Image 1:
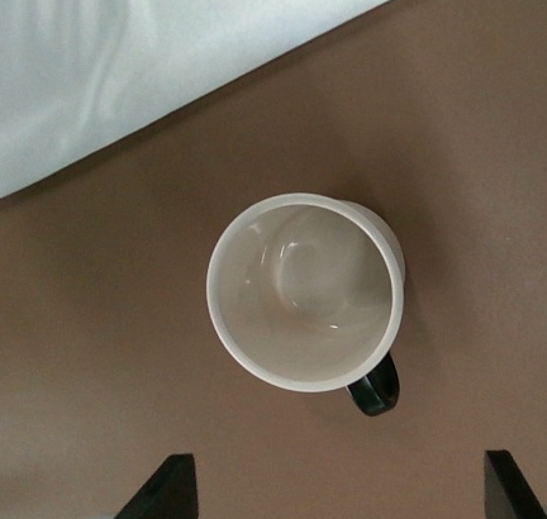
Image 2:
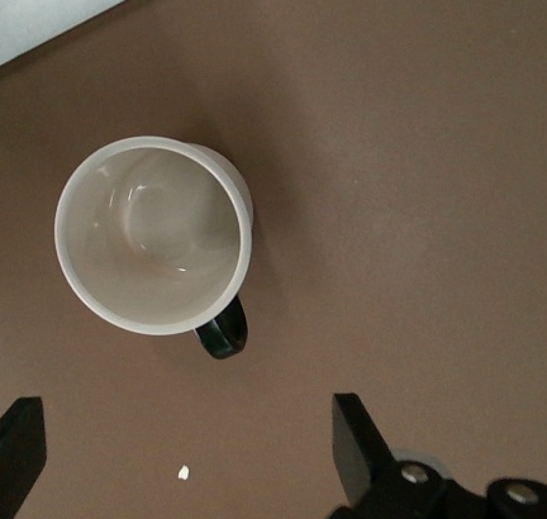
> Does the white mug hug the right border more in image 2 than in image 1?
no
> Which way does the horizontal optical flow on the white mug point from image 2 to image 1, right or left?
right
